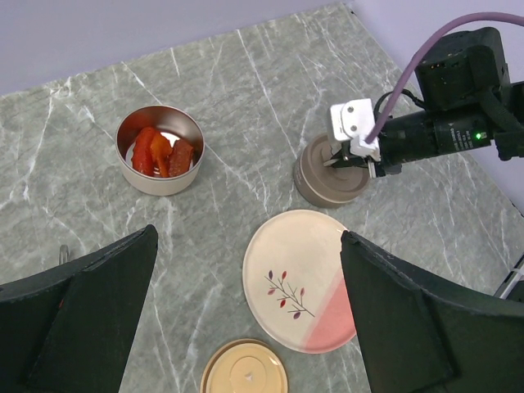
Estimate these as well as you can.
> How far should I advance the hand so its fingertips are level with the plate located at (295, 291)?
Approx. 11.2 cm
> How far should I advance the hand so its fingertips are level with the food located at (181, 159)?
Approx. 25.6 cm
> Is the plate located at (295, 291) sitting left or right of the fingertips?
Right
> In which direction and by how much should the end effector translate sideways to align with the food located at (181, 159)?
Left by 11.3 cm
